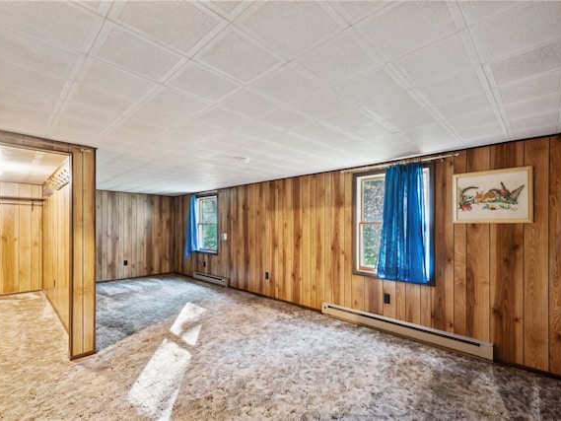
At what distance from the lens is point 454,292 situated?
3104mm

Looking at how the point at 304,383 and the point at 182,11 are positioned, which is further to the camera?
the point at 304,383

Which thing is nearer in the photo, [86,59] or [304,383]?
[86,59]

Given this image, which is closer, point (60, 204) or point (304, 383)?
point (304, 383)

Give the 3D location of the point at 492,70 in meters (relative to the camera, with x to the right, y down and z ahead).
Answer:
(1.15, -0.75, 1.47)

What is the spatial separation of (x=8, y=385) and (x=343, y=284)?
3.73 m

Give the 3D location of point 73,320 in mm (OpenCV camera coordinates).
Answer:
(-2114, 1131, 2923)

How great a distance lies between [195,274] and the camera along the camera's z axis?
279 inches

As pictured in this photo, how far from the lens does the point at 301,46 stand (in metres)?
1.30

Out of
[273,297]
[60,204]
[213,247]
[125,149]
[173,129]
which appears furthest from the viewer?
[213,247]

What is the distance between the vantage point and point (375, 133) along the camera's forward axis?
2515mm

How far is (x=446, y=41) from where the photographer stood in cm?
124

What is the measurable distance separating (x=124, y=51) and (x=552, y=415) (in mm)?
3675

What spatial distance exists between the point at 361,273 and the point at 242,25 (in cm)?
351

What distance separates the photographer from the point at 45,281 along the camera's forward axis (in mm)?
5643

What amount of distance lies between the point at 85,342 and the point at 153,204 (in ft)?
16.8

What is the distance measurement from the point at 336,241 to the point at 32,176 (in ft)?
17.3

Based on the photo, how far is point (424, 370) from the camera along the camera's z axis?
8.71 ft

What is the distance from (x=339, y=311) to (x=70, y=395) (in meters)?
3.17

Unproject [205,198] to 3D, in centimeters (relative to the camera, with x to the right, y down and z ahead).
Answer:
(-189, -30, 714)

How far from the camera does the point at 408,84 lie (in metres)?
1.63

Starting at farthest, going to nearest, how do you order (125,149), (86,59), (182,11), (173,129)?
(125,149) > (173,129) > (86,59) > (182,11)

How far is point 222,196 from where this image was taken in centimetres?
645
